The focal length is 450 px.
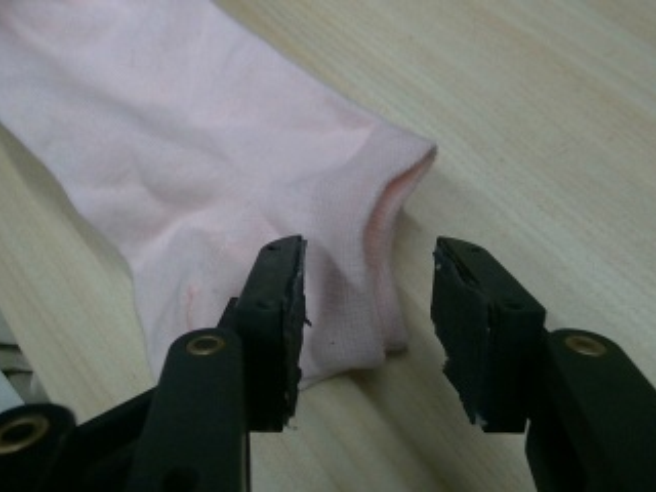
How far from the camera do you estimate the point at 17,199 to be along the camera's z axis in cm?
15.8

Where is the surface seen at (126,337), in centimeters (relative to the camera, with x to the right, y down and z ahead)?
(-6.2, 2.8, 13.7)

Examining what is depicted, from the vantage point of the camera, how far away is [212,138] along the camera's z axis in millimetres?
144

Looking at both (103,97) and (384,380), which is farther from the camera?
(103,97)

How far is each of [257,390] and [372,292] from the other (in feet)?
0.17

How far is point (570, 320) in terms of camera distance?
11.9 cm

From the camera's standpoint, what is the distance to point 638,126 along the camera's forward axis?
0.433 ft

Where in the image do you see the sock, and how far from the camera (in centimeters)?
[206, 185], 13.4 centimeters

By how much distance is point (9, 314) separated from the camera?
145 millimetres

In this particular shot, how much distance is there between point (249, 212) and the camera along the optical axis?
0.12 meters

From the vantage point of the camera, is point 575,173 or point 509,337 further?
point 575,173

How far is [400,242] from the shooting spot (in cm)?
13.3

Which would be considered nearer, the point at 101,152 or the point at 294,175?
the point at 294,175

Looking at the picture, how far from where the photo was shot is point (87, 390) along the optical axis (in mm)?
134

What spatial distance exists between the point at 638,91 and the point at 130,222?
0.534ft

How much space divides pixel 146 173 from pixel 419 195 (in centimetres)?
8.6

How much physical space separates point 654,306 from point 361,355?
0.261 ft

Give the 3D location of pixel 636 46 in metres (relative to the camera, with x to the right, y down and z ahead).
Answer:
(0.098, -0.063, 0.139)
